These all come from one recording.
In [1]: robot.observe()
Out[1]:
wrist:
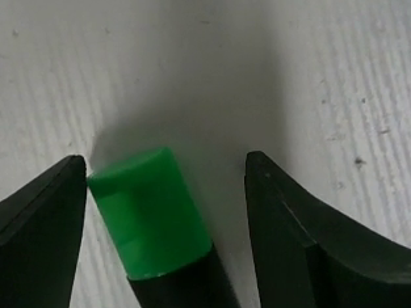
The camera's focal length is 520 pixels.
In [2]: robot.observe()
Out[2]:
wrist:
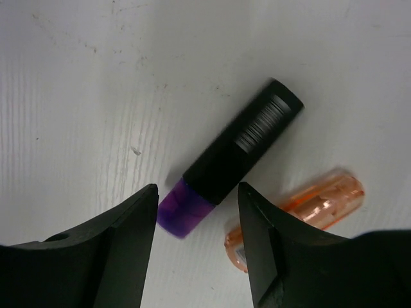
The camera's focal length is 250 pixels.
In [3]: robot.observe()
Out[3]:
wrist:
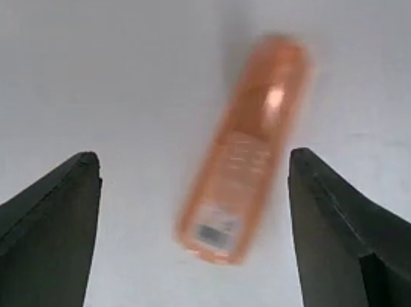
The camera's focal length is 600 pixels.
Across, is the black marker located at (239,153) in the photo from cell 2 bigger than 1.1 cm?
yes
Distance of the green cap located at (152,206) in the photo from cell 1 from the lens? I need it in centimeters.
Around 14.0 cm.
